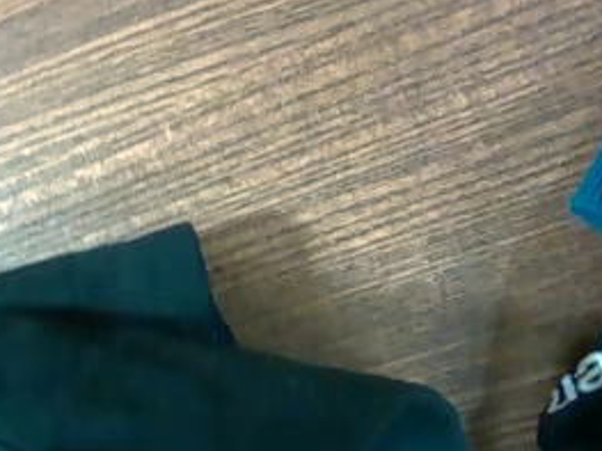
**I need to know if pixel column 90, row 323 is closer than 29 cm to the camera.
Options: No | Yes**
Yes

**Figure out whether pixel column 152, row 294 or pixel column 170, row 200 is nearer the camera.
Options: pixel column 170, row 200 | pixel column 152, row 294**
pixel column 152, row 294

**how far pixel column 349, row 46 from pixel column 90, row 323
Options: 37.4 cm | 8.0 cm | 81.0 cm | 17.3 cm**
8.0 cm

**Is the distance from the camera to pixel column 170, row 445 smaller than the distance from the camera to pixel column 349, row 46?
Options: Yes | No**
Yes

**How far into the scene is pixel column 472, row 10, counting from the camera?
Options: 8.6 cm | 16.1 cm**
16.1 cm

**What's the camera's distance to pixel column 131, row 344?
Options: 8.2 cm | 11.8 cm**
11.8 cm

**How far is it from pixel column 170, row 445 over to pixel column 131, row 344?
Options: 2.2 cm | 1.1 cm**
2.2 cm

